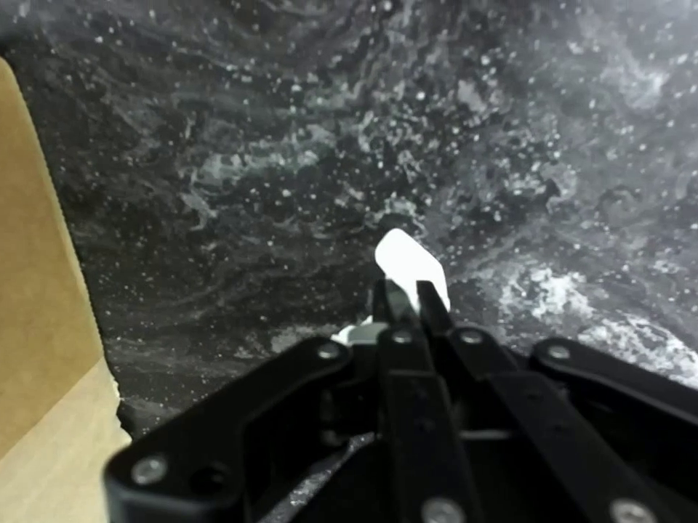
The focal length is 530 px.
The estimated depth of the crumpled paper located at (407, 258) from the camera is 0.182 metres.
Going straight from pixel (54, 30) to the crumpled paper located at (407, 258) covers 0.136 metres.
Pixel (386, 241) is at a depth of 0.184 metres.
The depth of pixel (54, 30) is 0.164 metres.
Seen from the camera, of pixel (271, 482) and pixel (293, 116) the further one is pixel (293, 116).
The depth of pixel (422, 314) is 0.155 metres.
